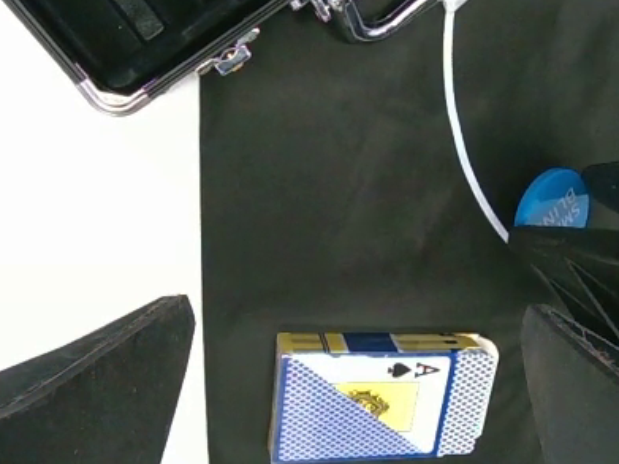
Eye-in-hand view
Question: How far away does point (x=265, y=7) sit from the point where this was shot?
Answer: 0.231 meters

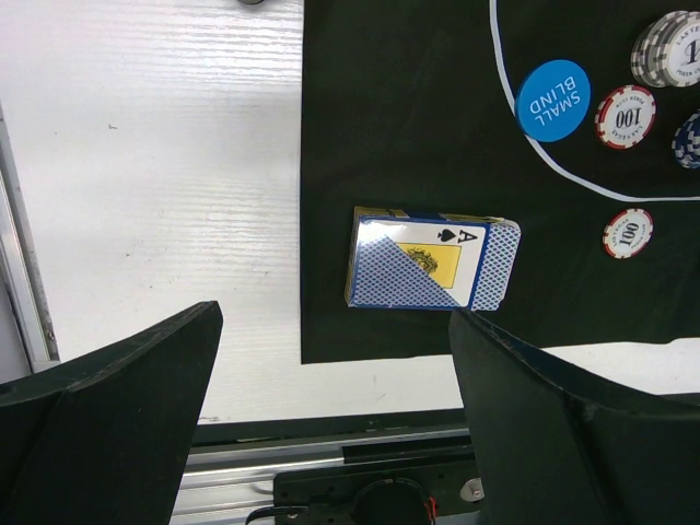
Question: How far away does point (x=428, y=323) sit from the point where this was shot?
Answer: 0.331 meters

